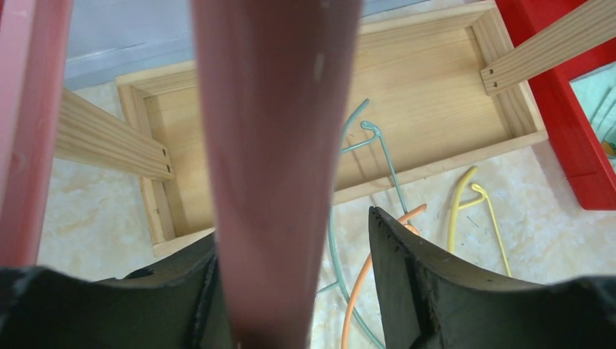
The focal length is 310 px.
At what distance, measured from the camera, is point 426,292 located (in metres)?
0.074

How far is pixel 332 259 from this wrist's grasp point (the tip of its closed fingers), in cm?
31.7

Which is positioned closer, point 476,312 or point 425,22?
point 476,312

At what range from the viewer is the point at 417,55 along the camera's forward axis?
0.510 metres

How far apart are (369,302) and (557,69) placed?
0.431m

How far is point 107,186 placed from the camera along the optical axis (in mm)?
427

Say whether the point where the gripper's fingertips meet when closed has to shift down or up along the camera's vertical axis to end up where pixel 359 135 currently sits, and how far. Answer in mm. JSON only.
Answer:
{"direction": "up", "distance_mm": 78}

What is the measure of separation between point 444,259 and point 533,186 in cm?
52.5

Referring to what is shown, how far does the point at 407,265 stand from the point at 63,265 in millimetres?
483

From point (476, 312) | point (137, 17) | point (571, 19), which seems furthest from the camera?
point (137, 17)

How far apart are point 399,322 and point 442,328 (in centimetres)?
3.3

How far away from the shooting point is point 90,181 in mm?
425

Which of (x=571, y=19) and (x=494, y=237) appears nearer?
(x=571, y=19)

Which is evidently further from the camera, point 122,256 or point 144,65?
point 144,65

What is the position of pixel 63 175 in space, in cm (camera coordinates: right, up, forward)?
(-34.0, -0.2, 42.2)

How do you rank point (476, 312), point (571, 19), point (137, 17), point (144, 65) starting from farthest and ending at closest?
point (144, 65), point (137, 17), point (571, 19), point (476, 312)

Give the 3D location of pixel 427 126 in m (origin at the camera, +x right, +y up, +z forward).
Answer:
(0.180, 0.076, 0.493)

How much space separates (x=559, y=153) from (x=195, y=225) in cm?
57.8

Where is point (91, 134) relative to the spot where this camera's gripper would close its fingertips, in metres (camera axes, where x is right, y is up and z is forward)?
(-0.165, 0.049, 0.082)

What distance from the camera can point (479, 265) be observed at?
1.546 feet

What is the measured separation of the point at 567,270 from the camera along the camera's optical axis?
48.7 cm

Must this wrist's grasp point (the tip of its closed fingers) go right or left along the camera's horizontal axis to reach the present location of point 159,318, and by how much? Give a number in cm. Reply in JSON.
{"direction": "left", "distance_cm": 2.7}

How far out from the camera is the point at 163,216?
1.300 ft

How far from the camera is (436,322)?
2.67 inches

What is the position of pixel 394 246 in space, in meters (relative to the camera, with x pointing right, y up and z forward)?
(0.026, -0.023, 0.101)

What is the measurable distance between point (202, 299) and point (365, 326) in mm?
396

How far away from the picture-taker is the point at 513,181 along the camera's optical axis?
0.500 m
